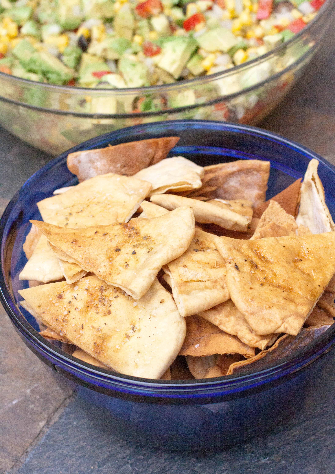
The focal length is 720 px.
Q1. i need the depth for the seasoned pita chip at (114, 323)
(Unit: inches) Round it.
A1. 12

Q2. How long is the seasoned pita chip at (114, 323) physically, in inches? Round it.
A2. 3

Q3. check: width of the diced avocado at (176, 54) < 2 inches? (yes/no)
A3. Yes.

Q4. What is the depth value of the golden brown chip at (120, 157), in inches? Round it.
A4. 14

